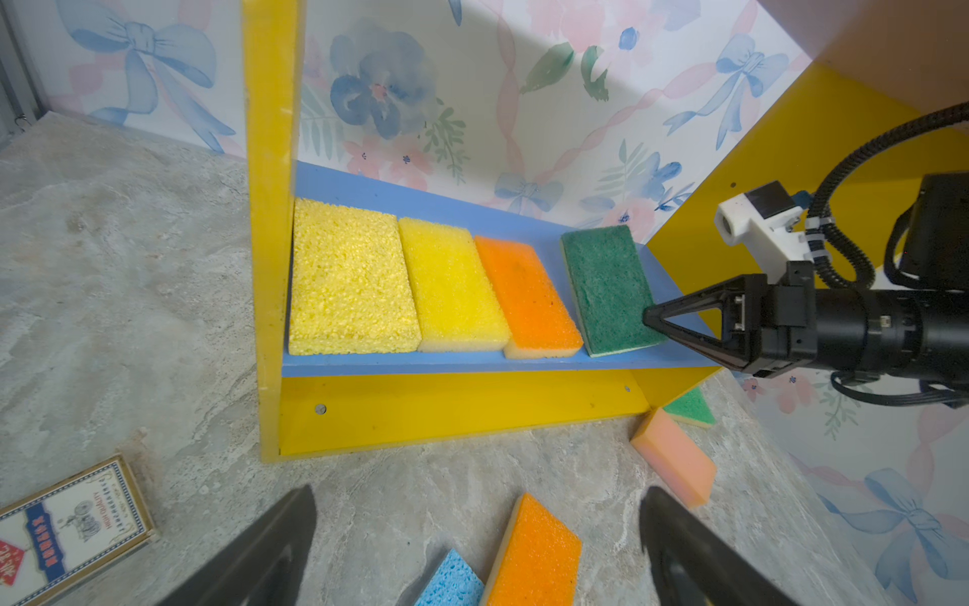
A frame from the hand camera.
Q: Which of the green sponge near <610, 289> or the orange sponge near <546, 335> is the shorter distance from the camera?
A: orange sponge
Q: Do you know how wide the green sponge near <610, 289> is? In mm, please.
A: 72
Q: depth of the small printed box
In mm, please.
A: 207
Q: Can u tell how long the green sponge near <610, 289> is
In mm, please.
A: 115
